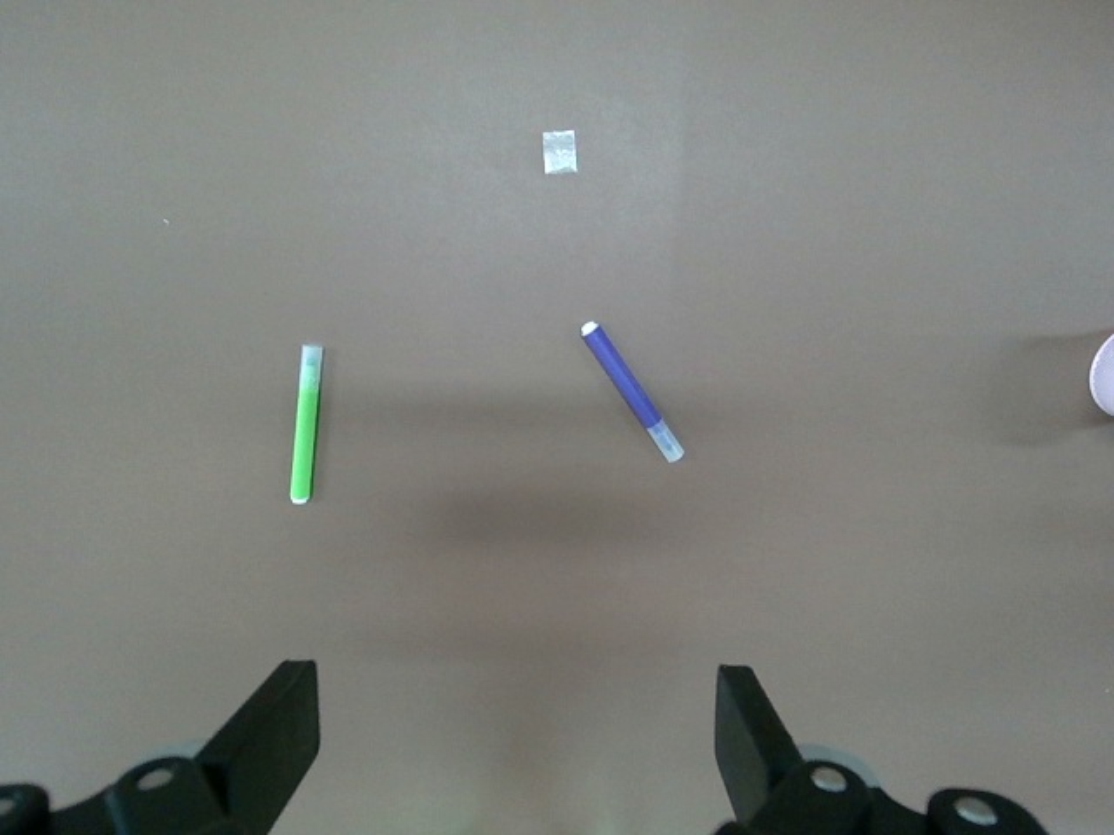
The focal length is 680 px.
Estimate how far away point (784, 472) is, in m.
0.564
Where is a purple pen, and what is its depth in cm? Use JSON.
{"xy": [630, 390], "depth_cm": 53.6}
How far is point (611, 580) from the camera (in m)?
0.587
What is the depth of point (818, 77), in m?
0.484
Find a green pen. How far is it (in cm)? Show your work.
Location: (307, 423)
Edge pixels: (299, 503), (313, 344)
Span in the image = √((313 - 299)² + (503 - 344)²) = 160 px
Real span ≈ 13.4 cm
Distance = focal length · real span / span in the image = 680 · 13.4 / 160 = 57.0 cm
